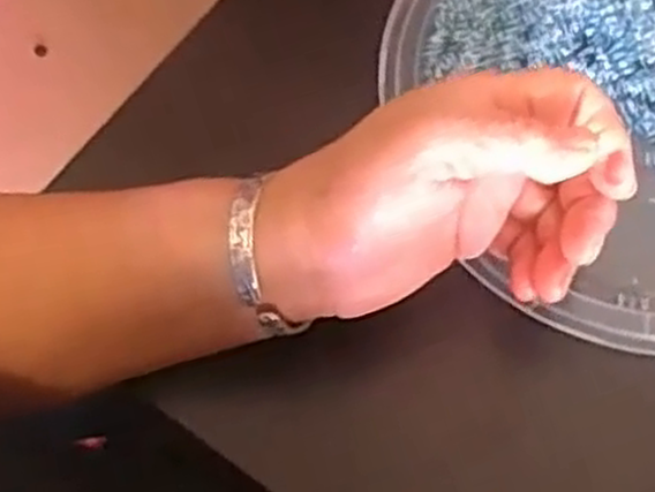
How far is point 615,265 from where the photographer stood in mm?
361

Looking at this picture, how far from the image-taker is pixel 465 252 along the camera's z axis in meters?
0.351

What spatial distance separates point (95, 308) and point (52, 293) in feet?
0.051

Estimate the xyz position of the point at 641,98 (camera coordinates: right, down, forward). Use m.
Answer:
(0.138, -0.064, 0.384)

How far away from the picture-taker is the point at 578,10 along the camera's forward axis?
0.393 metres

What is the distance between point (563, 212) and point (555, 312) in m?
0.049

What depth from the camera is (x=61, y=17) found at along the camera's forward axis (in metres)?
1.335

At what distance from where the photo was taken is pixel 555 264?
31.7 centimetres

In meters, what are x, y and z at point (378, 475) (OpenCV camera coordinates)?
(0.024, 0.099, 0.412)

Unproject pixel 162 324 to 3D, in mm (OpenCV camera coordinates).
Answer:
(-55, 26, 323)

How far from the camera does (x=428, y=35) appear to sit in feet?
1.323

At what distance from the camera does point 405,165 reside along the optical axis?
0.921 feet

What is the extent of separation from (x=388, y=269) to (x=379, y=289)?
0.010 m

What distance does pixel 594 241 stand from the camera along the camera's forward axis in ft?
1.019

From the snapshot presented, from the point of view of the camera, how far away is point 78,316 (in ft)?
1.054
